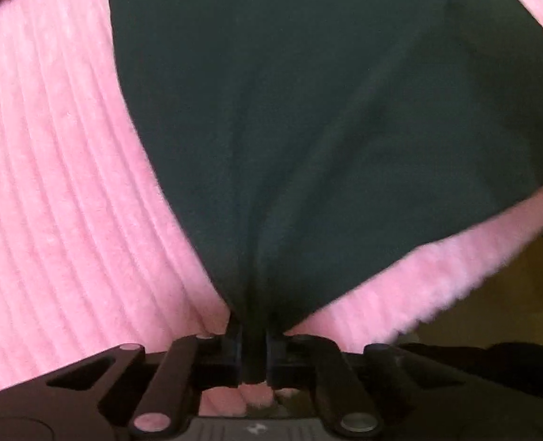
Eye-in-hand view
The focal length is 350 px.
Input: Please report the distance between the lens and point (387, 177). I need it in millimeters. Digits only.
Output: 169
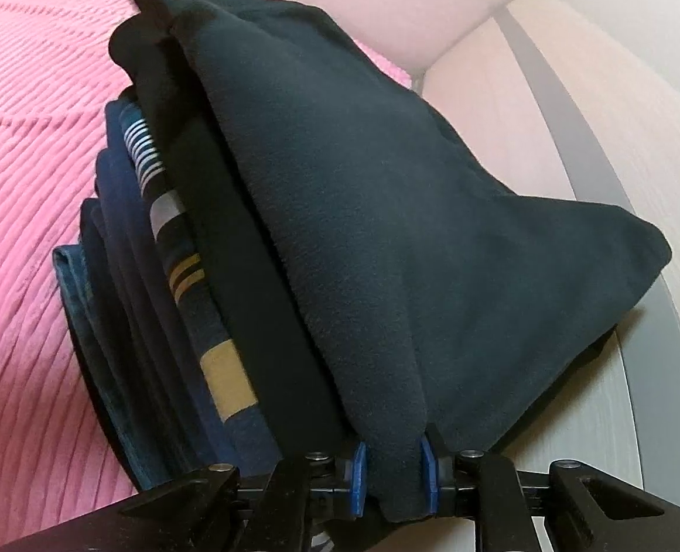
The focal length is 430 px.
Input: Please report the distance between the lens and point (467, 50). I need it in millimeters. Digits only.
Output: 1121
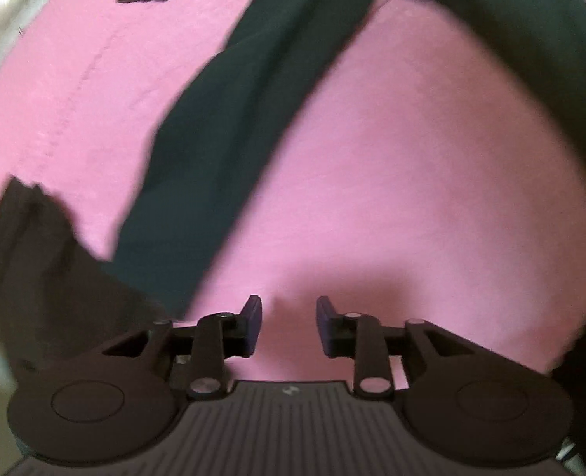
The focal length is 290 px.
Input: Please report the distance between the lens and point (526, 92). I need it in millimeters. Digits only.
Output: 162
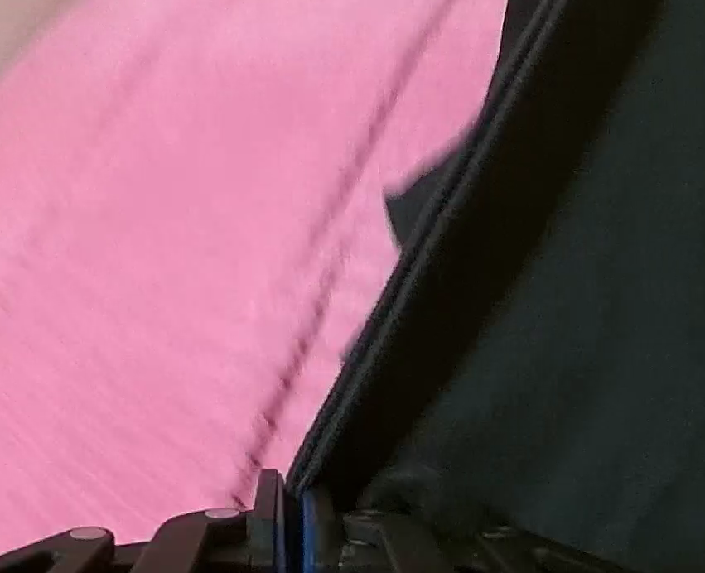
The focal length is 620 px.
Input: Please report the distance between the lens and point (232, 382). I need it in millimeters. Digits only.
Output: 288
